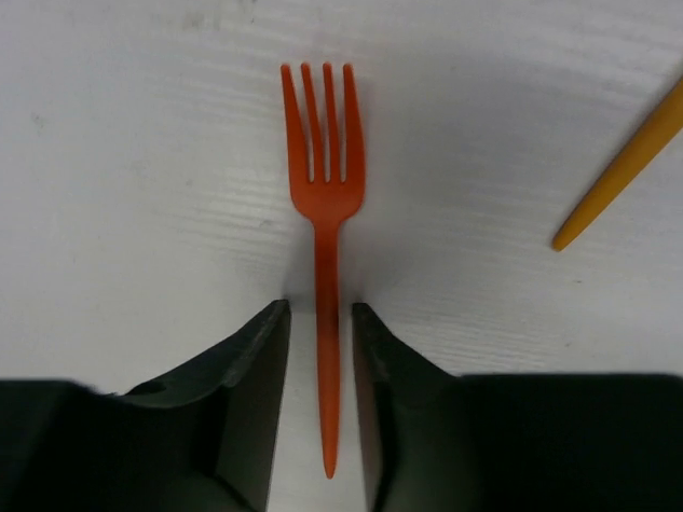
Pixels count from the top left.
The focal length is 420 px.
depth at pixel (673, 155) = 116mm
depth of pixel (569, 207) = 125mm
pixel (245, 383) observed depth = 79mm
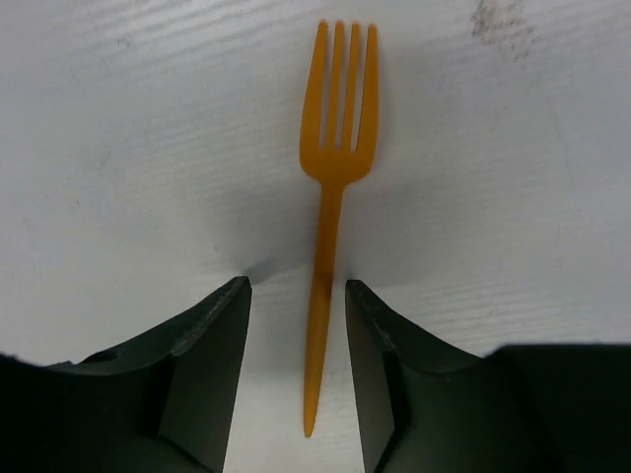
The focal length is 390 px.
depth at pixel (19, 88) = 122mm
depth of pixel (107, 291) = 155mm
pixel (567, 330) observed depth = 156mm
